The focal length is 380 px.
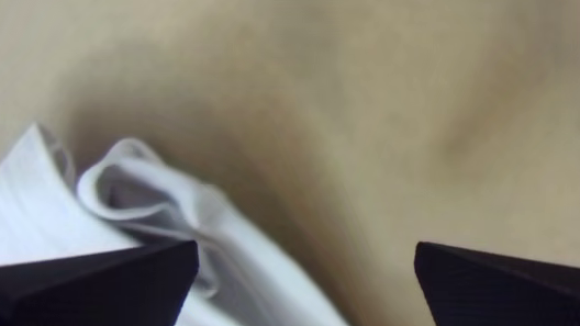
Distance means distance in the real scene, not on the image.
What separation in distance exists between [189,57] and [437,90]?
0.332 feet

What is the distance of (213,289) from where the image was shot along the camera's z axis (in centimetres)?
11.8

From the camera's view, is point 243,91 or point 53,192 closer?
point 53,192

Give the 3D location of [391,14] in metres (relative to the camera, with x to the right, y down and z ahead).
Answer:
(0.039, -0.057, 0.134)

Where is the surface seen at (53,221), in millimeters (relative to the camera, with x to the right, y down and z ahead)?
(-84, 21, 113)

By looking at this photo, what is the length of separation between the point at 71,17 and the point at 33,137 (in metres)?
0.08

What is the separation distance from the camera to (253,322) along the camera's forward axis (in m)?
0.12

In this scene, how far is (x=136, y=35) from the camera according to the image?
152mm

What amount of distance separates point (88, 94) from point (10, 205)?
6.7 centimetres

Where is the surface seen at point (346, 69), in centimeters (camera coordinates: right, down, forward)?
(2.1, -3.6, 14.0)

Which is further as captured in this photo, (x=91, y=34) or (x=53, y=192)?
(x=91, y=34)

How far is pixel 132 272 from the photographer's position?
69 millimetres

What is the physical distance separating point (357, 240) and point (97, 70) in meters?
0.14

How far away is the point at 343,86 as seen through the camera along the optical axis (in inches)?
5.57

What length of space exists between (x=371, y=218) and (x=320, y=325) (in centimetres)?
5.0

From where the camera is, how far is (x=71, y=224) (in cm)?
11.2

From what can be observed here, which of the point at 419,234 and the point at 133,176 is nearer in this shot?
the point at 133,176

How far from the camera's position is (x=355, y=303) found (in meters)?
0.15

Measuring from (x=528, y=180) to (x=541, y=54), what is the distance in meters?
0.05

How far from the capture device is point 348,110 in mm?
143

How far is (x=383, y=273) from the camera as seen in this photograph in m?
0.15
